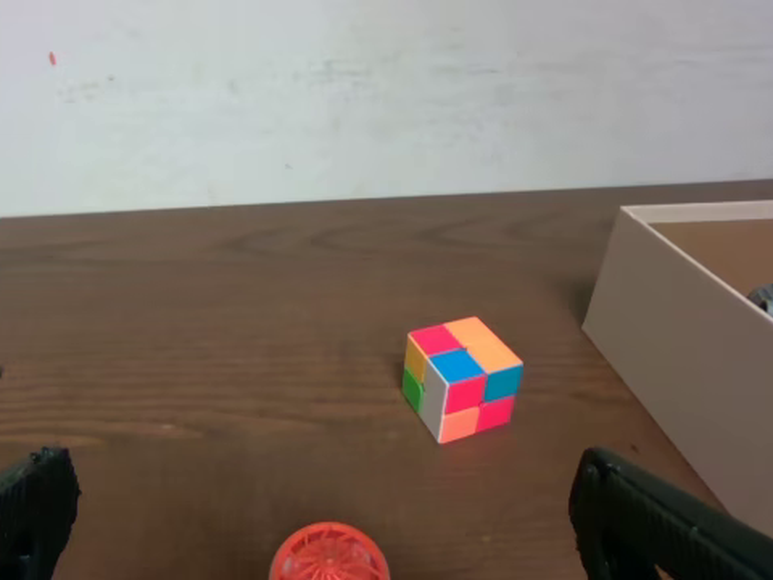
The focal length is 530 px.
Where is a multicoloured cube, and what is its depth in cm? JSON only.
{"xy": [462, 368], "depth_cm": 29.3}
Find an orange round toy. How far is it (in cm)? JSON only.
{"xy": [327, 553], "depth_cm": 22.9}
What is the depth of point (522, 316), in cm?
41.8
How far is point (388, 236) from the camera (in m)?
0.540
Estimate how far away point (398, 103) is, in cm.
56.2
